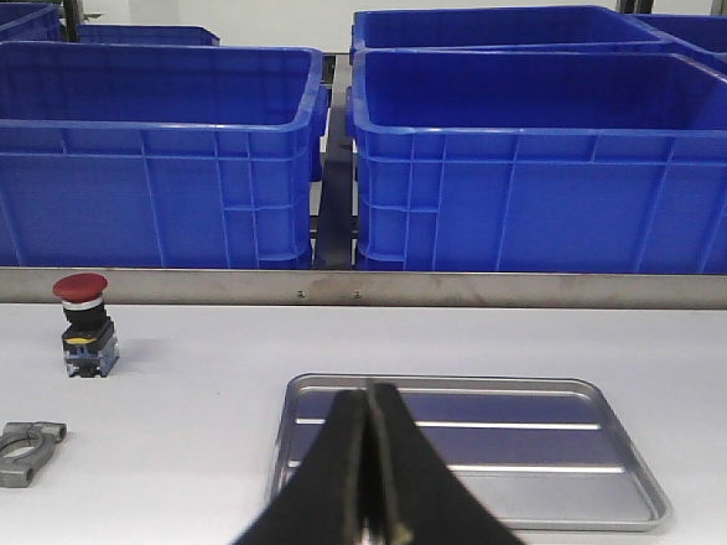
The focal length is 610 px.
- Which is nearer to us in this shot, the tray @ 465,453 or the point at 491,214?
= tray @ 465,453
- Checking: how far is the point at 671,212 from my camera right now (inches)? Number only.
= 22.7
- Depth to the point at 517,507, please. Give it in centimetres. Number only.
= 36.6
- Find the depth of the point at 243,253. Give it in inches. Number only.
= 23.6
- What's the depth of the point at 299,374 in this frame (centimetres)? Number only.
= 49.6
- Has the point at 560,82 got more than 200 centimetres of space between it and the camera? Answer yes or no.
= No
